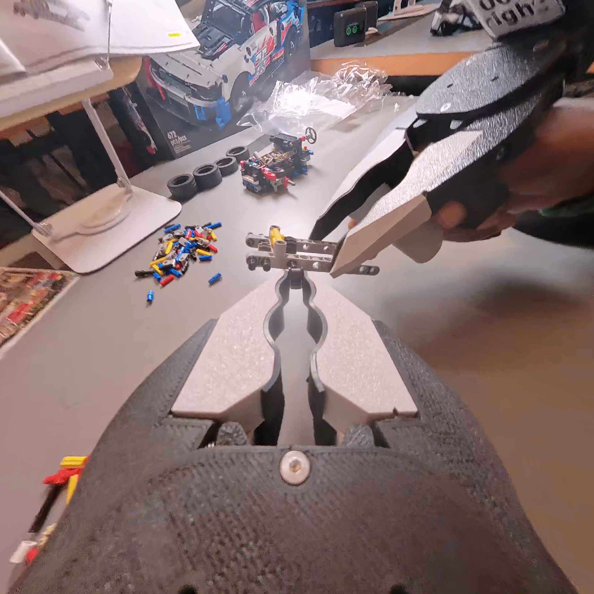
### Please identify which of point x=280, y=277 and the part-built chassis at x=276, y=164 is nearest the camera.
Measured from the camera, the closer of point x=280, y=277 and the part-built chassis at x=276, y=164 is point x=280, y=277.

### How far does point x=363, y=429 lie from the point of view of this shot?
The estimated depth of point x=363, y=429 from the camera is 60 millimetres.

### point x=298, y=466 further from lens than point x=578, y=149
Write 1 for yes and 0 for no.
0

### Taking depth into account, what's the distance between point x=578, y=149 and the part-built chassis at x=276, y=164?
The estimated distance from the part-built chassis at x=276, y=164 to point x=578, y=149 is 318 millimetres.

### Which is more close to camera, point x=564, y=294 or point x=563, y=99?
Looking at point x=564, y=294 and point x=563, y=99, what sits nearer the lens is point x=564, y=294.

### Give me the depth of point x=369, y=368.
Point x=369, y=368 has a depth from the camera of 76 millimetres.

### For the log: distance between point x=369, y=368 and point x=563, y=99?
The vector from point x=369, y=368 to point x=563, y=99 has a length of 584 millimetres.

